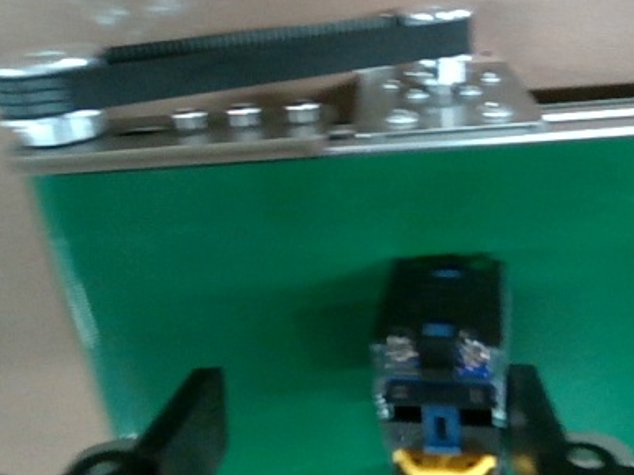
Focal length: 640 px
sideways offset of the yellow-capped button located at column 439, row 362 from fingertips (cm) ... 1.8 to the right
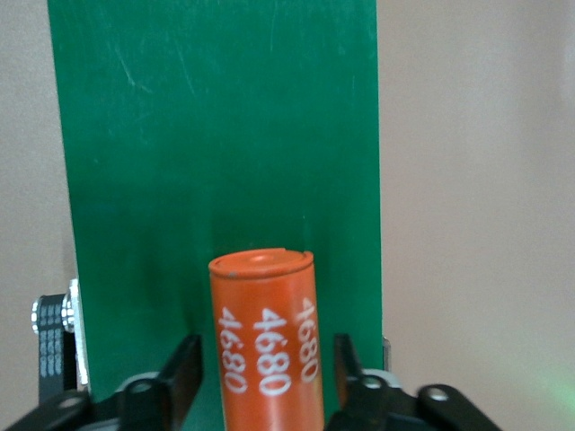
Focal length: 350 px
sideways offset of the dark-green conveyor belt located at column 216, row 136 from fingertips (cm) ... 2.4 to the left
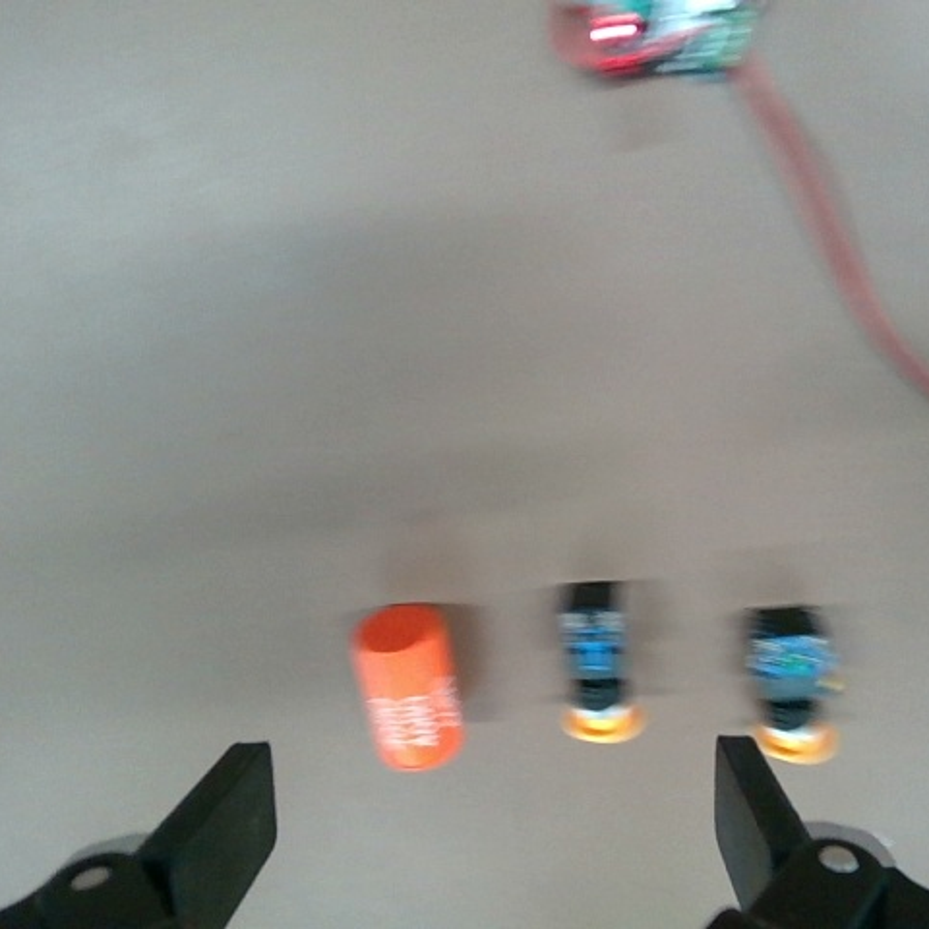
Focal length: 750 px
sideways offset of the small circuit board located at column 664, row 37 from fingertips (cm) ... 5.5 to the right
